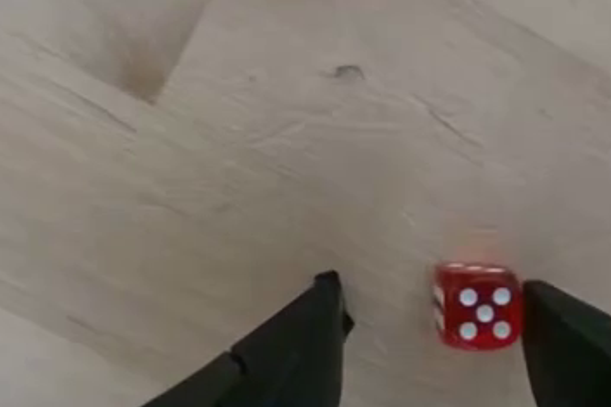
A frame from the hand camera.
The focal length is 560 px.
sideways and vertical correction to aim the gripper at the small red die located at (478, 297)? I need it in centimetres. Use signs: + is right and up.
(0.6, 0.5)
